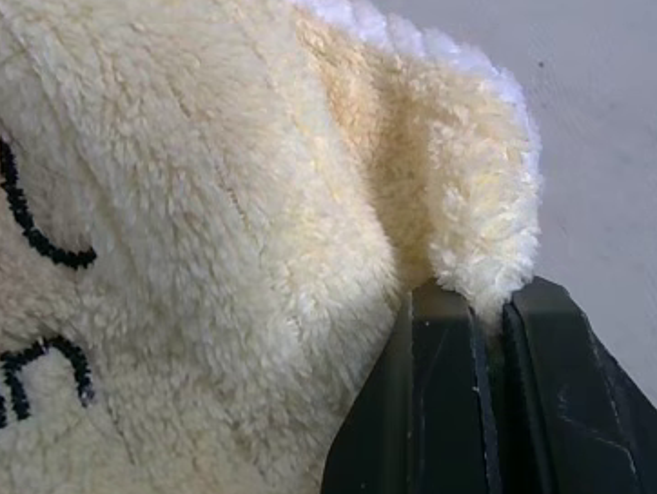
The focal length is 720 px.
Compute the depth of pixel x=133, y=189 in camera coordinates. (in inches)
~3.5 in
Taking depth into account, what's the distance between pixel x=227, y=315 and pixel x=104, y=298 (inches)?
~0.7 in
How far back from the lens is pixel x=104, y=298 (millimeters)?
~93 mm
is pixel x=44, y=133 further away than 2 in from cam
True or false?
true
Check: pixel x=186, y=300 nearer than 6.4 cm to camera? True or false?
false
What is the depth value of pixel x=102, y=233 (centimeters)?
~9.2 cm
